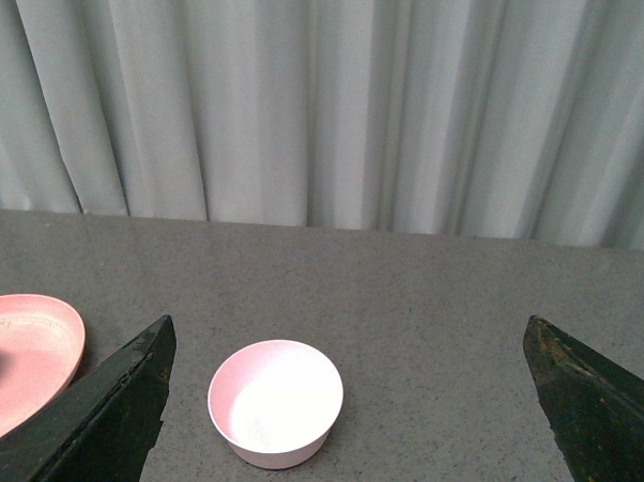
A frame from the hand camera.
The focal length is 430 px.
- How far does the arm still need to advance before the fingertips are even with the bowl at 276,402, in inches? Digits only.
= 8.1
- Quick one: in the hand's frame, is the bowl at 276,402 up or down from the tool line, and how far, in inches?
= down 11.5
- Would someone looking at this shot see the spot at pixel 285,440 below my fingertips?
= yes
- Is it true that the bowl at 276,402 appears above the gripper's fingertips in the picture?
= no
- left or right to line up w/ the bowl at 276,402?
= left
